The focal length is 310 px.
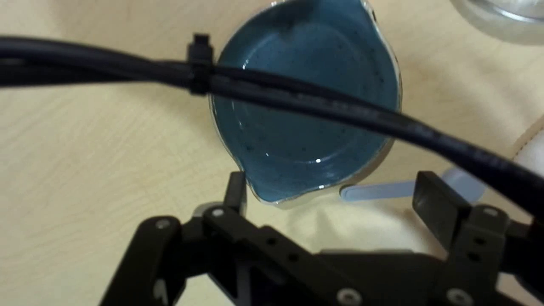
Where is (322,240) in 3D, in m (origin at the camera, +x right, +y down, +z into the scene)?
(0.060, 0.107, 0.386)

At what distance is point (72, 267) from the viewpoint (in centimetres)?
45.7

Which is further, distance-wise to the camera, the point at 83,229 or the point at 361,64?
the point at 83,229

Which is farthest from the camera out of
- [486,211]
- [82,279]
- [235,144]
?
[82,279]

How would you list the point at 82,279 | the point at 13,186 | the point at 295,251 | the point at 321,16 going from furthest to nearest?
1. the point at 82,279
2. the point at 13,186
3. the point at 321,16
4. the point at 295,251

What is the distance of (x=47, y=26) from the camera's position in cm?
34.8

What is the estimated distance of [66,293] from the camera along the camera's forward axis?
0.47 metres

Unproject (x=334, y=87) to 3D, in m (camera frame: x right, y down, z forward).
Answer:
(0.063, -0.068, 0.322)

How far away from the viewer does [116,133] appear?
380 millimetres

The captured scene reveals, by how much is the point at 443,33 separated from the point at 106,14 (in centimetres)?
34.5

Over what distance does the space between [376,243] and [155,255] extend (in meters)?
0.34

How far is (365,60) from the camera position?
1.002ft

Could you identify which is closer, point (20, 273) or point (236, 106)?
point (236, 106)

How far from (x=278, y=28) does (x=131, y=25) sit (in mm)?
160

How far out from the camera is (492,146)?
0.33 m

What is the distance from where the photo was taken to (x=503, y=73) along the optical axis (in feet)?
0.99

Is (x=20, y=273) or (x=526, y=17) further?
(x=20, y=273)

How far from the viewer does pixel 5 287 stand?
0.49m

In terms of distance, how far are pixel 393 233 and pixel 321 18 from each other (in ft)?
0.83

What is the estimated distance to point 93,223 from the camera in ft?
1.40

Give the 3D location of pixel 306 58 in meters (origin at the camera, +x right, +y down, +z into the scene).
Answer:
(0.033, -0.097, 0.316)

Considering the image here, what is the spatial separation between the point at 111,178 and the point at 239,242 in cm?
36.4

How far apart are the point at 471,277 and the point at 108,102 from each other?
39.1 centimetres
